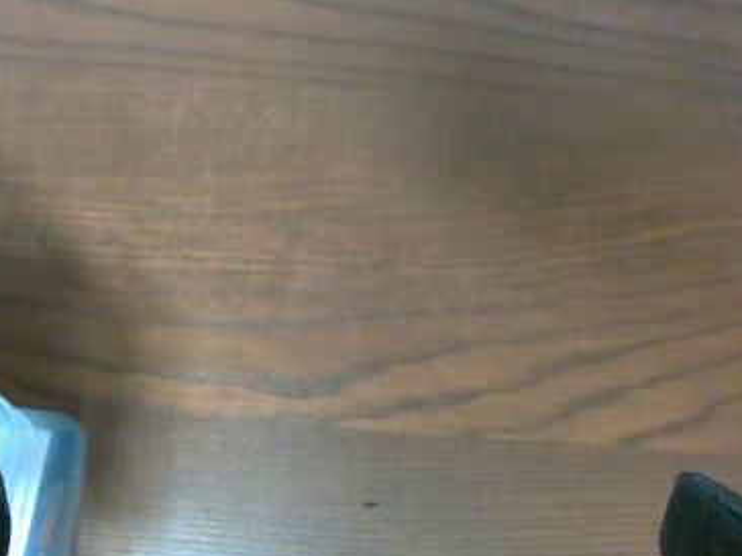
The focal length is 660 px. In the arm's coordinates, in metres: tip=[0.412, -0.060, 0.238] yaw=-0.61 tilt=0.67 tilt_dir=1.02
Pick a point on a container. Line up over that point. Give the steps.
Container: pixel (39, 447)
Going straight down, the gripper lands at: (360, 467)
Offset right in the picture: about -0.145 m
Offset up in the picture: about 0.010 m
Picture right, in the arm's axes = (cos(yaw), sin(yaw)) = (cos(-0.61), sin(-0.61)) = (0.820, -0.573)
Picture up, in the arm's axes = (-sin(yaw), cos(yaw)) = (0.573, 0.820)
Move = offset right * picture right + offset up * picture up = -0.145 * (0.820, -0.573) + 0.010 * (0.573, 0.820) = (-0.113, 0.091) m
Target = tip + move = (0.412, -0.060) + (-0.113, 0.091) = (0.299, 0.031) m
Distance to move = sqrt((-0.113)^2 + 0.091^2) = 0.145 m
Lined up already (within 0.02 m)? 0.145 >= 0.02, so no
